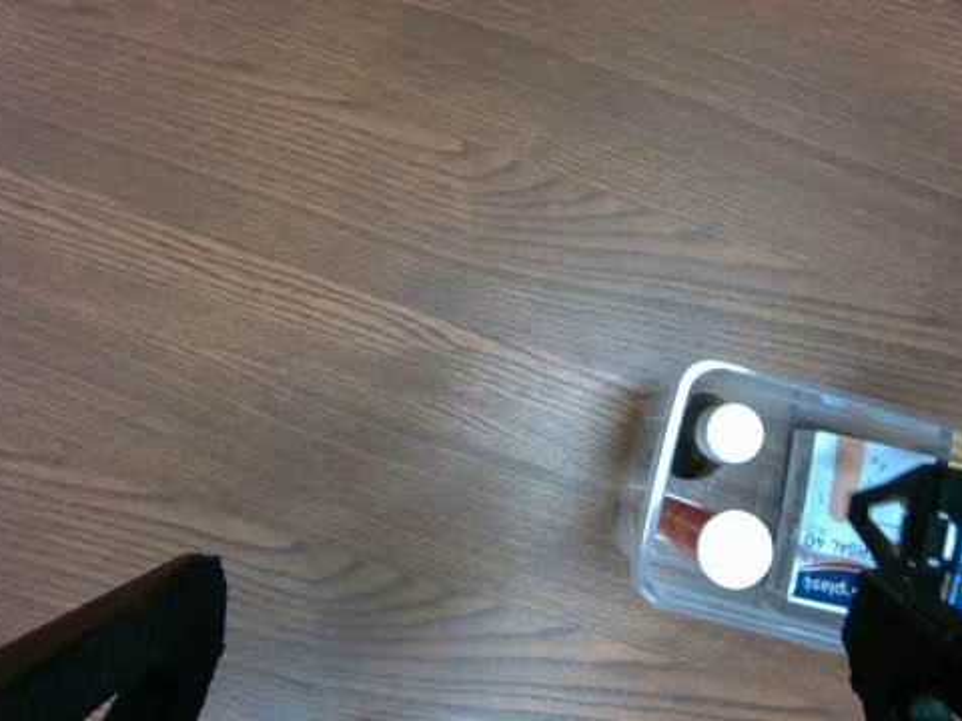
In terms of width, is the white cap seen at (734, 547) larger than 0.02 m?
Yep

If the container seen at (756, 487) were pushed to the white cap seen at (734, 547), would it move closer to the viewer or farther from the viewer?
Closer

